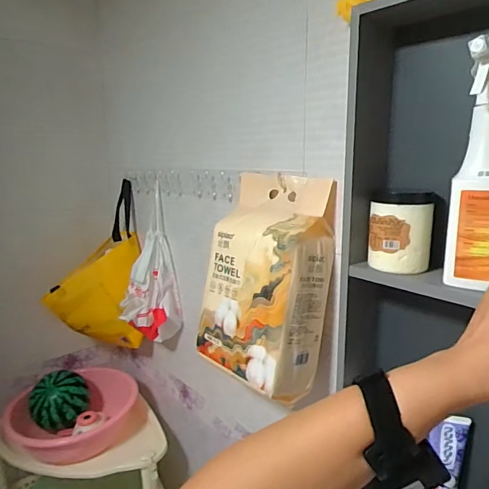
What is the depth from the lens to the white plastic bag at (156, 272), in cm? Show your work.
Edges: (156, 182), (176, 333)
Real size parallel to the image plane ~ 37.8 cm
Size in pixels = sqrt((176 - 156)**2 + (333 - 182)**2) = 152 px
Focal length ~ 420 px
Depth = focal length * real size / size in pixels = 420 * 37.8 / 152 = 104.4 cm
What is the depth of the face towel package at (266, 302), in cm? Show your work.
Edges: (296, 175), (263, 395)
Real size parallel to the image plane ~ 37.8 cm
Size in pixels = sqrt((296 - 263)**2 + (395 - 175)**2) = 222 px
Depth = focal length * real size / size in pixels = 420 * 37.8 / 222 = 71.5 cm
